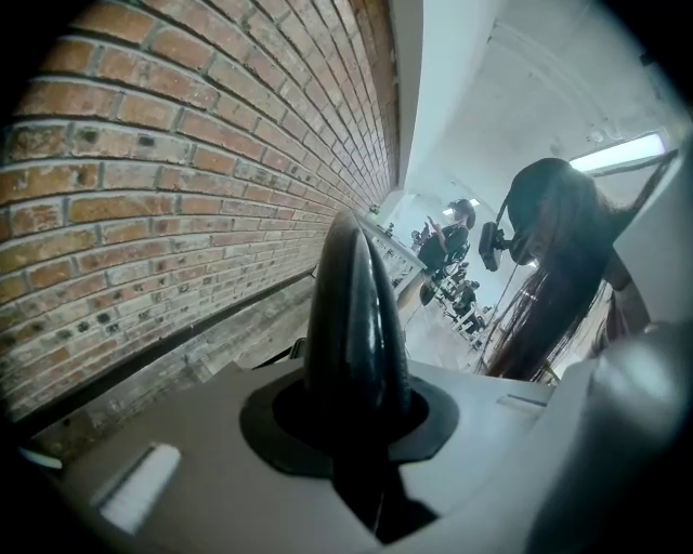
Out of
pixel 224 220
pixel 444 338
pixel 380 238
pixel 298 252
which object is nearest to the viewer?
pixel 224 220

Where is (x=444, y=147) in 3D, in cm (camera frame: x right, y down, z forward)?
(150.7, -196.3, 192.4)

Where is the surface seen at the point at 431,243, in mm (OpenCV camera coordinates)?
(850, -313, 1519)

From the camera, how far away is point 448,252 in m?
1.437

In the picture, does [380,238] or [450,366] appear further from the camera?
[450,366]

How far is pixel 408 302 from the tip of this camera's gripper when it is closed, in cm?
173.4

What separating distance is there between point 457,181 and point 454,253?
1571 millimetres

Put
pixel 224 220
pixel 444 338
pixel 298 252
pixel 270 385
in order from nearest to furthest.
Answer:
pixel 270 385 → pixel 224 220 → pixel 298 252 → pixel 444 338

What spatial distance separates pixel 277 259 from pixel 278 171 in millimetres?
501

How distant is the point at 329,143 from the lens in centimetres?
55.7

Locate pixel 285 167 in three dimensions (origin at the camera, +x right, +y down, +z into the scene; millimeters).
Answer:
(-204, -364, 476)

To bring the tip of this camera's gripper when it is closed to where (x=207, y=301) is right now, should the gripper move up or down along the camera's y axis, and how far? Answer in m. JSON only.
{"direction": "down", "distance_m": 0.054}

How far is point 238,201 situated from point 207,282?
0.325 metres

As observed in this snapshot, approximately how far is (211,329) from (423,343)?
215.5cm

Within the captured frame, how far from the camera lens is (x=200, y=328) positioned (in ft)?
1.899

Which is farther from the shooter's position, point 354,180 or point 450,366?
point 450,366

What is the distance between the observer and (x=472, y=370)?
215.3cm

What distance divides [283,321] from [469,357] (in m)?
3.468

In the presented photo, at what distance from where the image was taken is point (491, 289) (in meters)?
3.344

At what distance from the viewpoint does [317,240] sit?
1.206 meters

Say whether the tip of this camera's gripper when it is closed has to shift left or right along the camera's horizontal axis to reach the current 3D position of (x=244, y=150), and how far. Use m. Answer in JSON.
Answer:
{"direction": "left", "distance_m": 0.265}

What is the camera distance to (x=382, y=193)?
6.329ft

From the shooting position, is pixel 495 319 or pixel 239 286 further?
pixel 495 319

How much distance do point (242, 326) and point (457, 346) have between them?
341.3 centimetres

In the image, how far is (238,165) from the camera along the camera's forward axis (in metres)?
0.334

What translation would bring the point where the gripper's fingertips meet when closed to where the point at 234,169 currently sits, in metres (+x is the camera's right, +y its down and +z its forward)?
(-0.296, -0.327, 0.222)

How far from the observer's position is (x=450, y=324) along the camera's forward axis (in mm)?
3540
